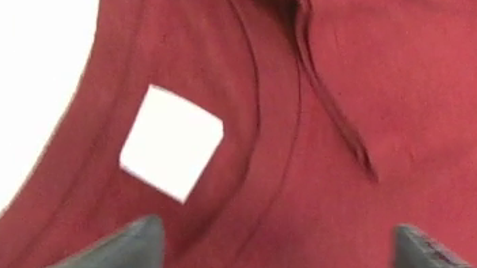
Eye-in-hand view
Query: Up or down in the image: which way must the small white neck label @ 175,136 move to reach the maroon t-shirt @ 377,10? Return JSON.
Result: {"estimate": "up"}
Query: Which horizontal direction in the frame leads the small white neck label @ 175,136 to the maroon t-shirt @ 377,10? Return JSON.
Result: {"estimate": "right"}
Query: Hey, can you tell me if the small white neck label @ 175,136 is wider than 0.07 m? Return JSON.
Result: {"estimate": false}
